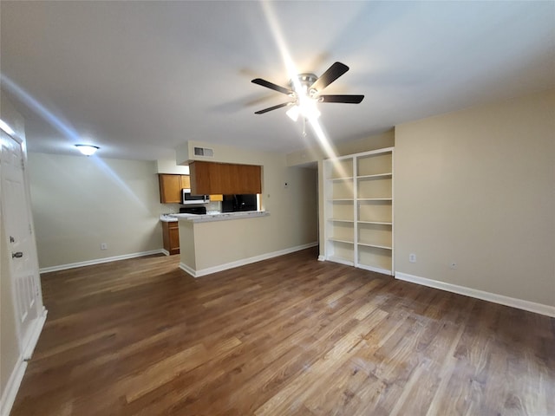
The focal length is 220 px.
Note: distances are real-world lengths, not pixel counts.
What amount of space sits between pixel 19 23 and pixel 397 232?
4.26m

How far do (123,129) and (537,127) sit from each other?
16.5 ft

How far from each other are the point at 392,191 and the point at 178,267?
14.0 feet

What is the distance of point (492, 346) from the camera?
1.89m

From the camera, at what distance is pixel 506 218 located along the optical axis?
2.52 metres

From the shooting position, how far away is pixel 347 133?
144 inches

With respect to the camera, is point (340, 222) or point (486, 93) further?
point (340, 222)

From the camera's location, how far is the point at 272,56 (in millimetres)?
1595

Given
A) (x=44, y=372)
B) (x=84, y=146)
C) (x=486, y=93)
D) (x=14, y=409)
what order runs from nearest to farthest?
(x=14, y=409) → (x=44, y=372) → (x=486, y=93) → (x=84, y=146)

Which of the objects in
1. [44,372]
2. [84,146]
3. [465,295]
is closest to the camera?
[44,372]

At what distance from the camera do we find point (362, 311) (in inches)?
99.0

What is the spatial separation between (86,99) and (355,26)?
8.25ft

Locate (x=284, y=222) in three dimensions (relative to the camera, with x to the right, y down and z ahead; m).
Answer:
(0.18, 0.35, 5.25)

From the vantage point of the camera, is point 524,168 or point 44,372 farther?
point 524,168

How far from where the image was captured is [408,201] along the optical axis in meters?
3.27

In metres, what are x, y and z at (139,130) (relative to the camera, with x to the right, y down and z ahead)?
(-1.99, -1.12, 3.10)

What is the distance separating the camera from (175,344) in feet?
6.68

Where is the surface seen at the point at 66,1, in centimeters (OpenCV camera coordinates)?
(-108, -106, 110)

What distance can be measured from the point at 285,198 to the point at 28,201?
416cm

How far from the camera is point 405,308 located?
2.56m

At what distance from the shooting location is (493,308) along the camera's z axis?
2.49m

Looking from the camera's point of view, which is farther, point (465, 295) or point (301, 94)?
point (465, 295)

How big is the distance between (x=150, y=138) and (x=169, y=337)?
9.67 ft
